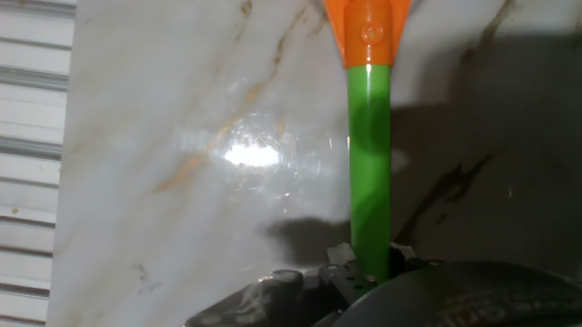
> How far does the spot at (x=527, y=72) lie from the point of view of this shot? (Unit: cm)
~26.0cm
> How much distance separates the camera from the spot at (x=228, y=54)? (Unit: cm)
~26.4cm
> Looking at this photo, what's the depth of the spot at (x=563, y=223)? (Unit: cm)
~26.3cm
